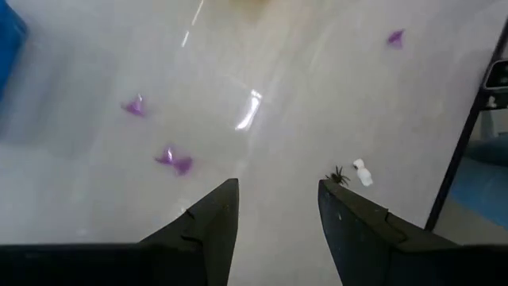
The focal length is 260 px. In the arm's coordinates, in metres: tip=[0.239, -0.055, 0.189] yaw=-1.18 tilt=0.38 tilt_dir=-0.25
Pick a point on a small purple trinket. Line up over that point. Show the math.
Small purple trinket: at (135, 107)
Where the gripper would land: (227, 154)
Gap right in the image ≈ -0.097 m
Gap up in the image ≈ 0.052 m
Image right, in the arm's axes = (cos(yaw), sin(yaw)) = (cos(-1.18), sin(-1.18)) = (0.381, -0.925)
Image up, in the arm's axes = (-sin(yaw), cos(yaw)) = (0.925, 0.381)
Move = gap right · image right + gap up · image up = -0.097 · (0.381, -0.925) + 0.052 · (0.925, 0.381) = (0.011, 0.110) m
Goal = tip + move = (0.239, -0.055) + (0.011, 0.110) = (0.250, 0.055) m
Distance to move = √(0.011² + 0.110²) = 0.111 m
Lined up to begin with (within 0.02 m)? 0.111 ≥ 0.02, so no
